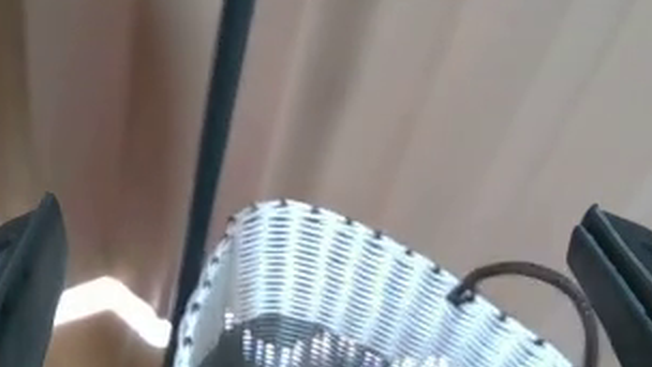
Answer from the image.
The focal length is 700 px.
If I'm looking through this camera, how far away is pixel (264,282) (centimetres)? 73.6 centimetres
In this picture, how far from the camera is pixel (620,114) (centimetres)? 83.6 centimetres
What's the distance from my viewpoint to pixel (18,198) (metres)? 0.871 metres
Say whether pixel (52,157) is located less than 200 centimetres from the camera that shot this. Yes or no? yes
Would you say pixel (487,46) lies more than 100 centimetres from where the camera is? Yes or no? no
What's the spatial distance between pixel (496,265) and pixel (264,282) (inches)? 15.3 inches
